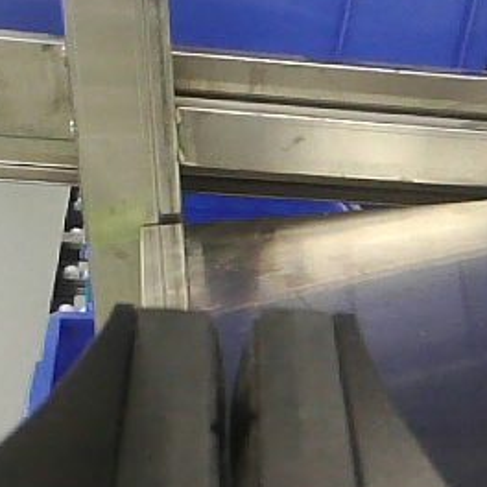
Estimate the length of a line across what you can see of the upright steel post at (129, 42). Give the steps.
Physical size ≈ 5.8 cm
Edges: (67, 49), (167, 39)
Size in pixels = √((167 − 67)² + (49 − 39)²) = 100 px
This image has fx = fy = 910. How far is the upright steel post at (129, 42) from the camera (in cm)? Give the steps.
Distance from the camera = focal length × physical size ÷ size in pixels = 910 × 5.8 ÷ 100 = 52.8 cm
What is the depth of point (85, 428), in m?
0.088
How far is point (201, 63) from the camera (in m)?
0.586
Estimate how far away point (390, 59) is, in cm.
69.9
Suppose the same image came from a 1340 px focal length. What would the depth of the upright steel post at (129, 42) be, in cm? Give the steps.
Distance from the camera = focal length × physical size ÷ size in pixels = 1340 × 5.8 ÷ 100 = 77.7 cm
